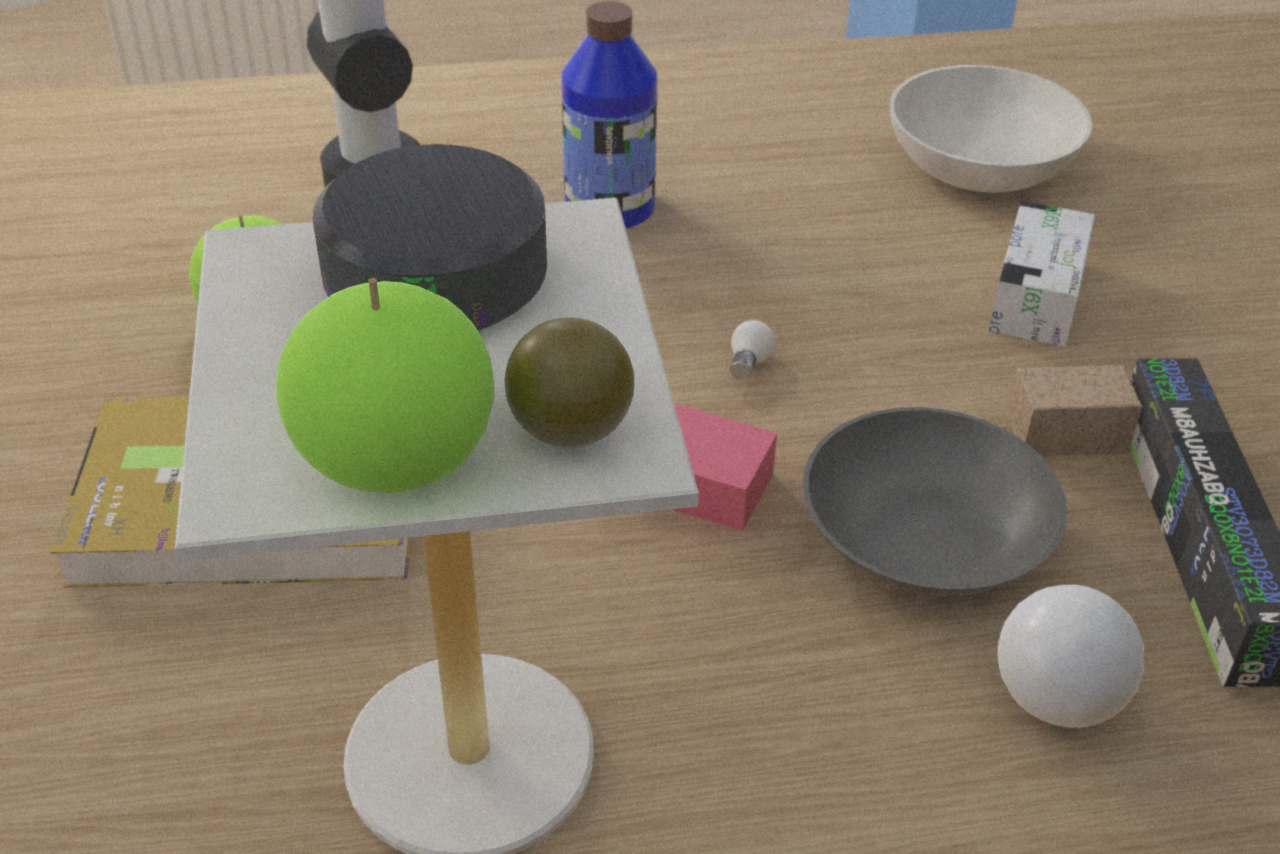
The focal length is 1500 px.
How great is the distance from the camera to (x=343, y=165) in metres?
1.026

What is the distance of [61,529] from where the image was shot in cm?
77.4

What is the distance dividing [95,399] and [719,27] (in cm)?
242.4

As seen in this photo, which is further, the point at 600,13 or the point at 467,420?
the point at 600,13

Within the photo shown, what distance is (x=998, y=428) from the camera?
2.726 feet

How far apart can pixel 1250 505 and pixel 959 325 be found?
0.243m

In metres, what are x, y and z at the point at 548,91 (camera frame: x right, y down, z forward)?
(-0.072, -0.264, 1.178)

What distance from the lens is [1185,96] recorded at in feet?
3.880

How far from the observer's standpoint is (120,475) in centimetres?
80.5

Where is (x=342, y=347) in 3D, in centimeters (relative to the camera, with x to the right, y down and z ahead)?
(-8.8, -2.4, 44.4)

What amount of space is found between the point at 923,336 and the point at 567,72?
28.8 cm

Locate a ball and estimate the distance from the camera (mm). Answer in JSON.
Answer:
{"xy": [1071, 656], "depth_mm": 677}

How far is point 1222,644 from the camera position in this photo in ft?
2.421

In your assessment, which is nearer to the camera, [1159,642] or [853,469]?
[1159,642]

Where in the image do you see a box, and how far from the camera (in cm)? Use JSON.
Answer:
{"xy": [1074, 409], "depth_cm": 84.0}

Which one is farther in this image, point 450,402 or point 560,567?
point 560,567

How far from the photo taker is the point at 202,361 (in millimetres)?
532

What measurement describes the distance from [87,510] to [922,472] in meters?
0.452

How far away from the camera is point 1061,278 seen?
927mm
